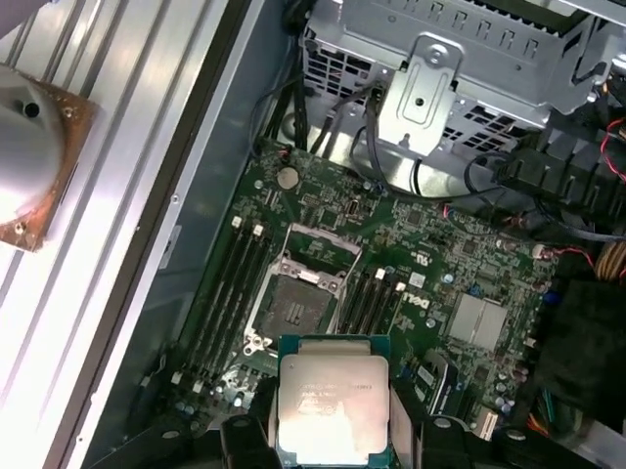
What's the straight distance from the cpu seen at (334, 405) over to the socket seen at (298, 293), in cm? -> 20.7 cm or so.
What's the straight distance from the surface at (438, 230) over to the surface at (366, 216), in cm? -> 6.9 cm or so.
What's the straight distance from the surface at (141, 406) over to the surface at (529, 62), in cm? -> 40.4 cm or so.
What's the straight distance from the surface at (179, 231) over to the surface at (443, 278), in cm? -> 23.6 cm or so.
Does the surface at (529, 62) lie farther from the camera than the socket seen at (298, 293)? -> no
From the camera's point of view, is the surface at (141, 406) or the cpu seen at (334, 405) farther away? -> The surface at (141, 406), it's more distant.
